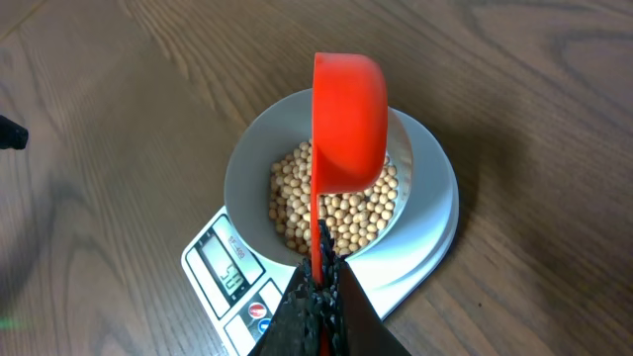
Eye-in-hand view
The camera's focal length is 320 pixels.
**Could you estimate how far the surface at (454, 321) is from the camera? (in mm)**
around 210 mm

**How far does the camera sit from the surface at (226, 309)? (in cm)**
around 24.9 cm

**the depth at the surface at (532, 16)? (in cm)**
around 27.8 cm

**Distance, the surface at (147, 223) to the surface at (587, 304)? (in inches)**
around 14.4 in

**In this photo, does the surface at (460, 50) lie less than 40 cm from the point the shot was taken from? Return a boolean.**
true

